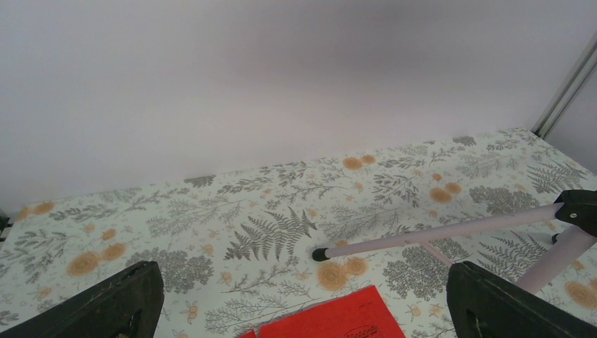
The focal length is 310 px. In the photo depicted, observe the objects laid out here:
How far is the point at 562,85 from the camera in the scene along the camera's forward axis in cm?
71.4

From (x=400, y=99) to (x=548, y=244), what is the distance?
1.172 ft

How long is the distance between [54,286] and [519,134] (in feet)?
3.232

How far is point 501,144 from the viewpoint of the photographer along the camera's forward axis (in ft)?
2.366

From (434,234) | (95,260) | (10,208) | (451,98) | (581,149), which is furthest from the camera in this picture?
(581,149)

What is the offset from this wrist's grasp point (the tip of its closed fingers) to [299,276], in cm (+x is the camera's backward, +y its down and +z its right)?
(-34.8, 12.3, -0.2)

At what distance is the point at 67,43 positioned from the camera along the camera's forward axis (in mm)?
390

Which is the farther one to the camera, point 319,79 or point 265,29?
point 319,79

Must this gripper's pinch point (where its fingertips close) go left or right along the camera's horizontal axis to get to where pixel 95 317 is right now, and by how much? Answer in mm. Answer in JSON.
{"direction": "left", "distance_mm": 47}

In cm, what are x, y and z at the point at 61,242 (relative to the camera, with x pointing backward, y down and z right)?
(-46.8, 11.6, -37.0)

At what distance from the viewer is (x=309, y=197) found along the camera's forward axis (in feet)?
1.847

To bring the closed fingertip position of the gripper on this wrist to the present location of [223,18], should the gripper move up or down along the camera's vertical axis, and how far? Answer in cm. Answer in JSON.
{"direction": "up", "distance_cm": 24.3}

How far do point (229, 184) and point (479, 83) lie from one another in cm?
55.7

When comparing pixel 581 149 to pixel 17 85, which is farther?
pixel 581 149

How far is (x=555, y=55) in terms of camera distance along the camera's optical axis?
651 mm

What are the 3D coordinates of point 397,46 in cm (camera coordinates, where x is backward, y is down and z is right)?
(-52.9, -21.2, 17.0)

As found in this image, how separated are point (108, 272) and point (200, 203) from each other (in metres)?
0.169

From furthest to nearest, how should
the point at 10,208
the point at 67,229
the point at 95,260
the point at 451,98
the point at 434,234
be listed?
the point at 451,98
the point at 10,208
the point at 67,229
the point at 95,260
the point at 434,234

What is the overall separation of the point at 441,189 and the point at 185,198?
48.6cm

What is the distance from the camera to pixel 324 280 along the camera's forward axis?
1.443ft

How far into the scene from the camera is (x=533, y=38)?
60.2cm

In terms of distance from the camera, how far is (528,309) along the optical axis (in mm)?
62

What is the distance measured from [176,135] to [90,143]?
0.429 feet

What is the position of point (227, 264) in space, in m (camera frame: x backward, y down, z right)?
(-0.453, 0.143, -0.108)

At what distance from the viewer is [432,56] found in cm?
56.3

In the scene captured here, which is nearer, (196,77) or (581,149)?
(196,77)

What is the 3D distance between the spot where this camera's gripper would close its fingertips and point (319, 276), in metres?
0.372
